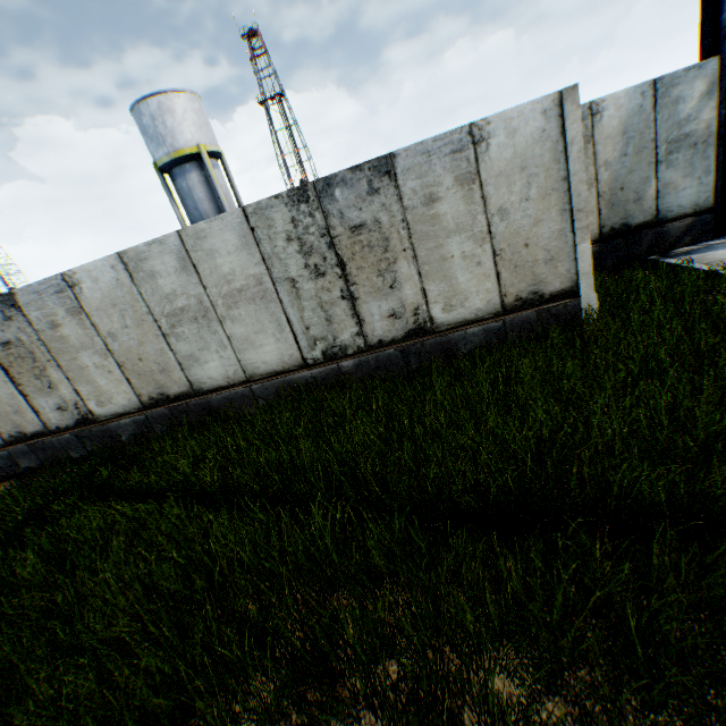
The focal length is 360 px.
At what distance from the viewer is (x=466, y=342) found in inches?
254

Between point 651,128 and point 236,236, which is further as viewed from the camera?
point 651,128

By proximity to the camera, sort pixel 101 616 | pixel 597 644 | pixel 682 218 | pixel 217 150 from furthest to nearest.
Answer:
pixel 217 150, pixel 682 218, pixel 101 616, pixel 597 644

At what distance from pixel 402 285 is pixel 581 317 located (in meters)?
3.07

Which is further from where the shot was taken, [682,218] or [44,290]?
[682,218]

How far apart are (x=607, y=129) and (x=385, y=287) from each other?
6.36 m

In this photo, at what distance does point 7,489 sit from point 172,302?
5.76 meters

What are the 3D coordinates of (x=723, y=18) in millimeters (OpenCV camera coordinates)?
(6930, -6624, 6984)

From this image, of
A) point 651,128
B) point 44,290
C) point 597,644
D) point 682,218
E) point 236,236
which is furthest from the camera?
point 682,218

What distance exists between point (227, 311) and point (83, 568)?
4.17m

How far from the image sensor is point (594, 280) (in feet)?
25.2

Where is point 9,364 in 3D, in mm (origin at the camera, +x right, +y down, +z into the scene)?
(-7202, 35, 7398)

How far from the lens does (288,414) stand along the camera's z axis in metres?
6.14

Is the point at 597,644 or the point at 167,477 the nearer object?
the point at 597,644

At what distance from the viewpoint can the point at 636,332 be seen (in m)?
5.48

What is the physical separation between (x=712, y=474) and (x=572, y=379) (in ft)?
6.08

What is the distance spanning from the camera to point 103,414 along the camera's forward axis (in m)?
7.71

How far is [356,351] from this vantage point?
6719 millimetres

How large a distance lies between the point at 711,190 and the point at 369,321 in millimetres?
8451

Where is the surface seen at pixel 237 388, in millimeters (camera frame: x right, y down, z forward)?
(-2478, 505, 7176)

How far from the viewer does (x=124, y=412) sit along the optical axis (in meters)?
7.65

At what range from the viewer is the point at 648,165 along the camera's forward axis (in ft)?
26.3

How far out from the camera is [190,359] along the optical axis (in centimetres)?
704
